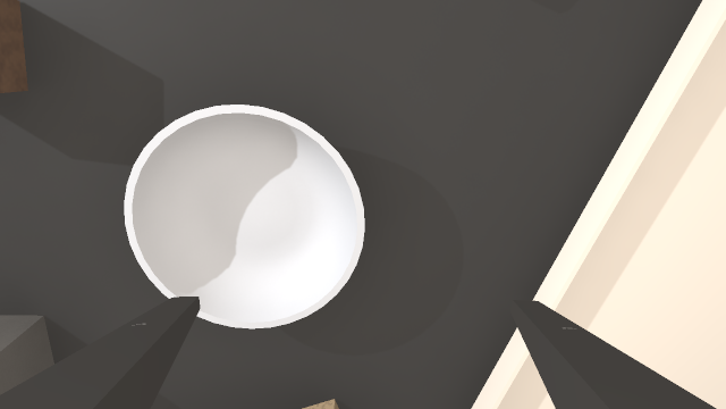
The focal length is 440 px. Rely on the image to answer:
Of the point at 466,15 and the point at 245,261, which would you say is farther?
the point at 245,261

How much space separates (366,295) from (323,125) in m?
0.083

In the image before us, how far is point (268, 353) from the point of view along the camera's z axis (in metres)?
0.218

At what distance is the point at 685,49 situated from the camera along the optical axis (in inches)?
6.85

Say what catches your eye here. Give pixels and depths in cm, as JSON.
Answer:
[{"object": "bowl", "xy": [244, 215], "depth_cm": 19.1}]

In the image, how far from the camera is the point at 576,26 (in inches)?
6.93

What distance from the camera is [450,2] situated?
6.76 inches

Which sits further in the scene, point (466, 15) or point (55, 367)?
point (466, 15)

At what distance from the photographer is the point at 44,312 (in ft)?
0.680

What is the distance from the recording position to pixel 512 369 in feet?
0.689

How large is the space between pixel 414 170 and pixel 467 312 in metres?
0.077

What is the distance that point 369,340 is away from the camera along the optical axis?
21.8 centimetres

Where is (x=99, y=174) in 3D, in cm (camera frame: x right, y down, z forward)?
(-11.3, -1.3, 18.8)

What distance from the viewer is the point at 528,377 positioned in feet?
0.735

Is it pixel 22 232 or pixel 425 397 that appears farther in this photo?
pixel 425 397

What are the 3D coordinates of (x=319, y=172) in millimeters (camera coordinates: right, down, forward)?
(-18, -13, 182)

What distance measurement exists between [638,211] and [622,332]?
0.206 feet

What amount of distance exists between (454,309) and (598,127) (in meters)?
0.104
